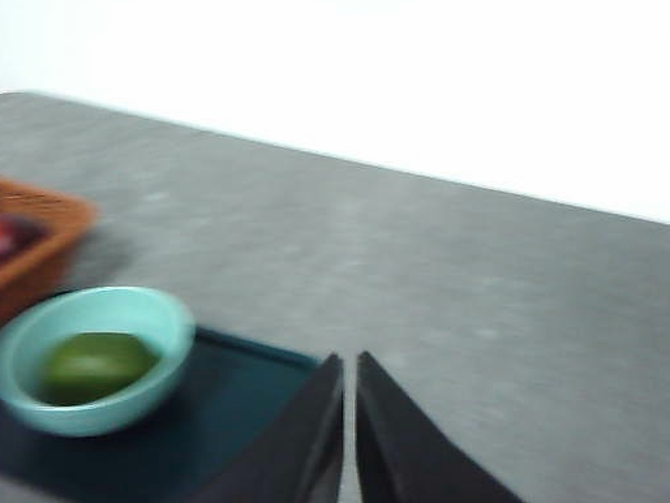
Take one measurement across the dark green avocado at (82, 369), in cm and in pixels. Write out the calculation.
Actual size ~ 7.9 cm
Opposite edges: (36, 388), (144, 344)
Apparent size = sqrt((144 - 36)**2 + (388 - 344)**2) = 117 px
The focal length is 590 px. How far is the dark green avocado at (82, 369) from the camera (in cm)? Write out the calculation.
Distance = focal length * actual size / apparent size = 590 * 7.9 / 117 = 39.8 cm
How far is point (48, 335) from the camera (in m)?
0.43
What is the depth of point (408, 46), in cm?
68.0
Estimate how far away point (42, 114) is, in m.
0.85
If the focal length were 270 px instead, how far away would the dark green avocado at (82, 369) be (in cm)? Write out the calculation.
Distance = focal length * actual size / apparent size = 270 * 7.9 / 117 = 18.2 cm
